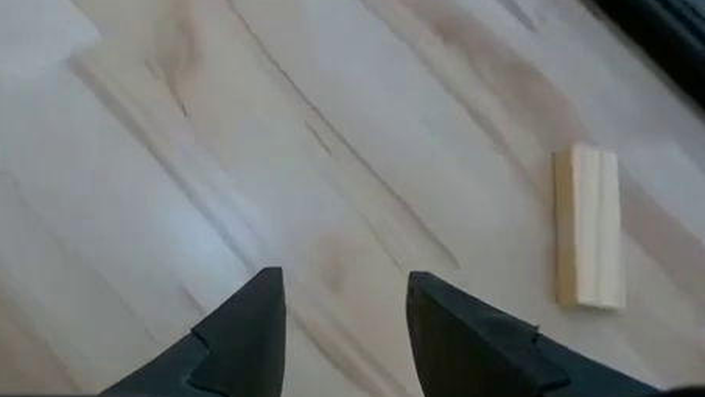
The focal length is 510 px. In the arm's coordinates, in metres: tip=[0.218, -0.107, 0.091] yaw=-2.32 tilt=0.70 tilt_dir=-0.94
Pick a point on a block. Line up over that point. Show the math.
Block: at (585, 175)
Going straight down, the gripper lands at: (289, 326)
Offset right in the image ~ 0.143 m
Offset up in the image ~ 0.073 m
Image right, in the arm's axes = (cos(yaw), sin(yaw)) = (cos(-2.32), sin(-2.32)) = (-0.681, -0.732)
Image up, in the arm's axes = (-sin(yaw), cos(yaw)) = (0.732, -0.681)
Move = offset right * image right + offset up * image up = 0.143 * (-0.681, -0.732) + 0.073 * (0.732, -0.681) = (-0.044, -0.154) m
Goal = tip + move = (0.218, -0.107) + (-0.044, -0.154) = (0.174, -0.261) m
Length of the move = sqrt((-0.044)**2 + (-0.154)**2) = 0.160 m
Lined up before moving (within 0.02 m)? 0.160 >= 0.02, so no
